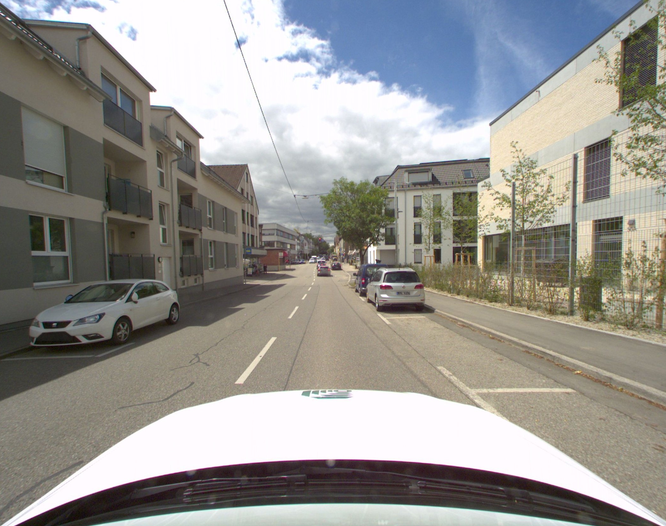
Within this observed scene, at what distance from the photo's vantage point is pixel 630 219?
13.3m

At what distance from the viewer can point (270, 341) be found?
21.7ft

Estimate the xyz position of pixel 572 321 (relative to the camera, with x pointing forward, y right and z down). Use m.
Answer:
(7.52, 5.71, 1.38)

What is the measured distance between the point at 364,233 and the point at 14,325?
18.7 metres

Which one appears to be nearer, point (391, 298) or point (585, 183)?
point (391, 298)

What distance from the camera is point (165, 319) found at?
29.0ft

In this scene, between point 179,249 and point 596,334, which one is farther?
point 179,249

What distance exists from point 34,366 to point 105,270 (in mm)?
6999

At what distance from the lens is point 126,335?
22.4 ft

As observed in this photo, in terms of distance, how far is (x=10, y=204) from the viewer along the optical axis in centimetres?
781

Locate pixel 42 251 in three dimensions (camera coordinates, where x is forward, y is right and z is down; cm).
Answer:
(888, -868, -34)

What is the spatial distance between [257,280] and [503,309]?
2812cm

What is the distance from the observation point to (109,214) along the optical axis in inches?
453

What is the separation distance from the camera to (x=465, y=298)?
13.3 metres

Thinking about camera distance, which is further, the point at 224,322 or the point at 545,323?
the point at 224,322

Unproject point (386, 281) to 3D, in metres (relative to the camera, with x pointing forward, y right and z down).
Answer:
(10.98, 1.88, 0.67)

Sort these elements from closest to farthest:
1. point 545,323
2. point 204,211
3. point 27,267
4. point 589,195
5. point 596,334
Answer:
point 596,334
point 545,323
point 27,267
point 589,195
point 204,211

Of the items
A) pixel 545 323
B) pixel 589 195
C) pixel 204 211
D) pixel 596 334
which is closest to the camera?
pixel 596 334

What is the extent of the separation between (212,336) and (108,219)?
28.5 ft

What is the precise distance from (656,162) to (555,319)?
12.4 feet

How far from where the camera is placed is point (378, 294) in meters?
11.2

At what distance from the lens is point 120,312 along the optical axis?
6.64 m

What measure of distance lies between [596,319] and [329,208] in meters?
18.3
